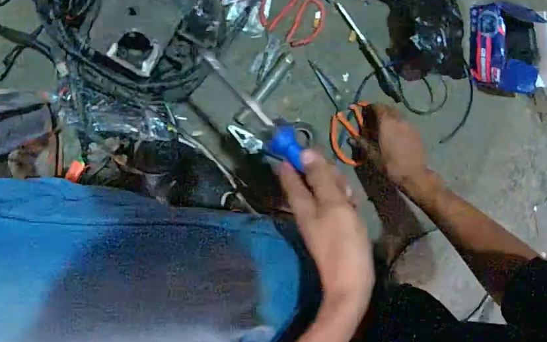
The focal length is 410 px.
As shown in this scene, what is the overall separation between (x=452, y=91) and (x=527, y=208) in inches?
13.13

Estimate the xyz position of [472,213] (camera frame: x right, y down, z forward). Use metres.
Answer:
(0.263, 0.058, 0.488)

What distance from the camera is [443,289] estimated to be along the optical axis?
0.747 meters

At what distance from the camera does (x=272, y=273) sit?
37.5cm

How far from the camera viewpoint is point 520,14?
606mm

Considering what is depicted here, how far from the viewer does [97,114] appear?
0.554 meters

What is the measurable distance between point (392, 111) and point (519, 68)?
0.292m

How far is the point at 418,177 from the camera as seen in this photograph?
53.6 centimetres

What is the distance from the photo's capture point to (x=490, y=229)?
1.455 feet

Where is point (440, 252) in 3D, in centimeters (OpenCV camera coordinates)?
(33.3, 16.4, 74.7)

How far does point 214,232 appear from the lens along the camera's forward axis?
1.080 feet

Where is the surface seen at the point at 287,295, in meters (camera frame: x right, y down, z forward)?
(0.015, 0.122, 0.386)

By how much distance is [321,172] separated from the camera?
0.365 meters

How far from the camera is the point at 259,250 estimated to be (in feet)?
1.210

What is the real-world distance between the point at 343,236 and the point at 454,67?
1.625ft
